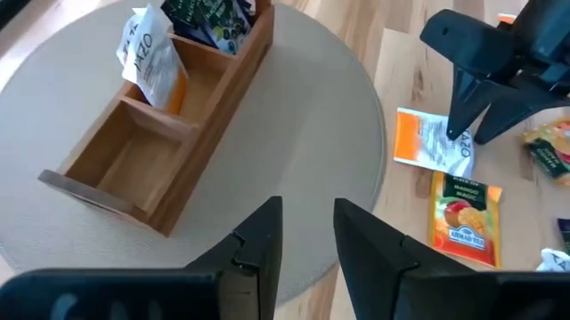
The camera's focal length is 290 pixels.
Q1. Knock the white-and-orange tea packet at pixel (424, 149) into the dark packet at pixel (210, 21): which way does the dark packet at pixel (210, 21) go on camera, left or right?
A1. Left.

Q2. A stop to keep the white-and-orange tea packet at pixel (424, 149) from being dragged toward the gripper should go on which side of the white-and-orange tea packet at pixel (424, 149), left or right, in the camera's view?
A2. Left.

